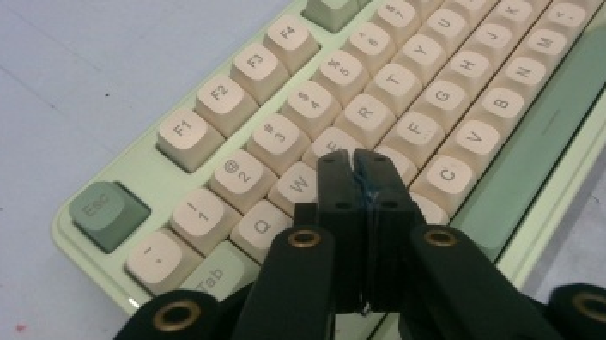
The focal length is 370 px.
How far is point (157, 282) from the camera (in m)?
0.112
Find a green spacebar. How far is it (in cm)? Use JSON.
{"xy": [491, 212], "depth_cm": 12.1}
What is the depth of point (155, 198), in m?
0.131
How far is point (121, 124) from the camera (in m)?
0.183
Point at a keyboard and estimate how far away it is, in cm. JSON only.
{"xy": [481, 88], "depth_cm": 14.7}
